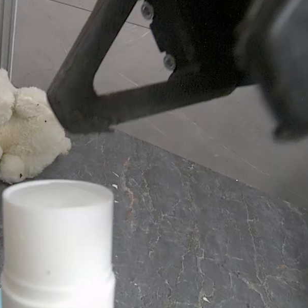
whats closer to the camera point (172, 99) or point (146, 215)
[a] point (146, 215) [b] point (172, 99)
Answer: b
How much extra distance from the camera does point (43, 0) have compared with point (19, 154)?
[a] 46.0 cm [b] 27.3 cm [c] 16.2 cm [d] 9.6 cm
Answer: b
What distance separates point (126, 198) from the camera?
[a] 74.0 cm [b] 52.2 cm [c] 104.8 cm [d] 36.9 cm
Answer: b
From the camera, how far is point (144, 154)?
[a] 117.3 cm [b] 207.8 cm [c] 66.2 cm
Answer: c
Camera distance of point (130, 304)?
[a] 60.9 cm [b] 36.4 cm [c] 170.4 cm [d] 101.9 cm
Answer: b
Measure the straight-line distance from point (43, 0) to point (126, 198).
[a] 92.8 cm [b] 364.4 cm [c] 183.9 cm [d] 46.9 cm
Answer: d
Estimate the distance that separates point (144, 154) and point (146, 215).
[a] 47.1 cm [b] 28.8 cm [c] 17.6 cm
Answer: c
